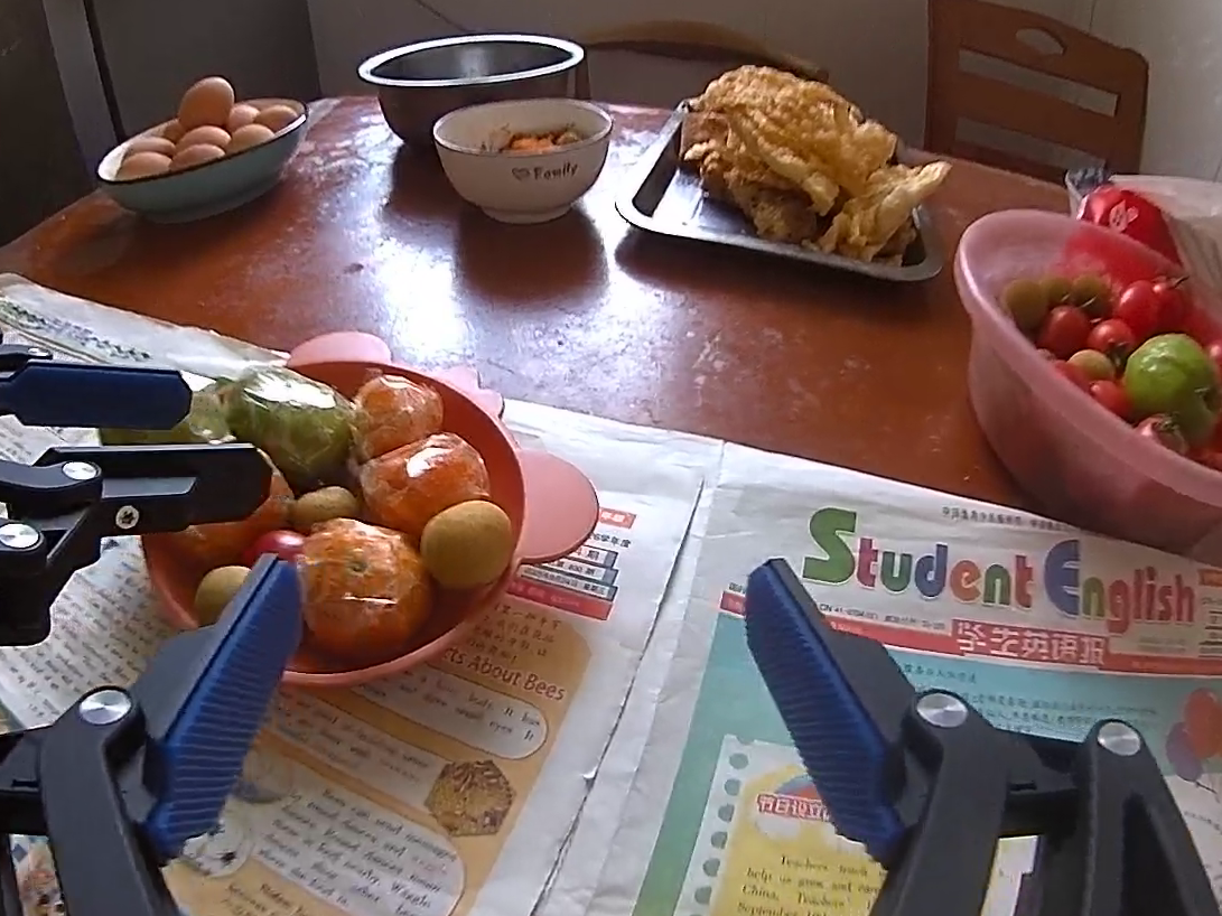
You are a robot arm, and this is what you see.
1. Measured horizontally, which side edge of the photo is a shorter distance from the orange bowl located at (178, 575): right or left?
left
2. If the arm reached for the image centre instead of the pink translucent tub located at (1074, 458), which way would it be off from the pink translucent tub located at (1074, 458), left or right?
left
